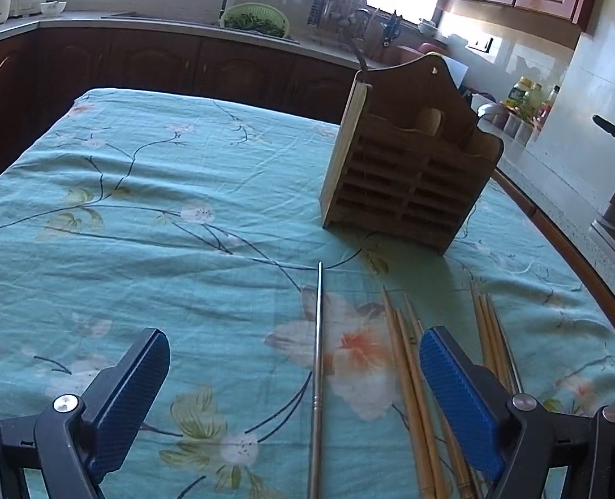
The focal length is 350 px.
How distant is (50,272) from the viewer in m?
0.205

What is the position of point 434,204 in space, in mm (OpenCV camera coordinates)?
(132, -46, 346)

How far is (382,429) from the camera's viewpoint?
0.200 metres

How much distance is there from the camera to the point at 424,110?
0.329 m

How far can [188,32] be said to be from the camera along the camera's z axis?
1.080m

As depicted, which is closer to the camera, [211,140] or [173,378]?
[173,378]

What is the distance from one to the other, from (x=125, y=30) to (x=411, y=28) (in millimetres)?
1566

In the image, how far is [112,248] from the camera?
0.803 ft

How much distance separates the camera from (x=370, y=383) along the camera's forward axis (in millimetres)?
226

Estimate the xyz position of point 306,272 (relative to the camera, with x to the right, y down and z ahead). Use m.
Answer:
(-0.001, 0.019, 0.297)

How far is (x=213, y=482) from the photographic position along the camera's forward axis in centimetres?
14.7

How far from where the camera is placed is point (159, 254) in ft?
0.844

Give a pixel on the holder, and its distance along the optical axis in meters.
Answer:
(407, 172), 0.322 meters

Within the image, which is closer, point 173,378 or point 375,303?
point 173,378

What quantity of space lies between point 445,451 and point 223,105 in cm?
57.2

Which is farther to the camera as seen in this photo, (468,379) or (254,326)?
(254,326)

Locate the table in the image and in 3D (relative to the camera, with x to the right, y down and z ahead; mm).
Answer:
(5, 244), at (-242, -1, 202)

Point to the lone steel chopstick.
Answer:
(316, 380)

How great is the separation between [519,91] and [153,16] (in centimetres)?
178.4

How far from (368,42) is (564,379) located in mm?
1951
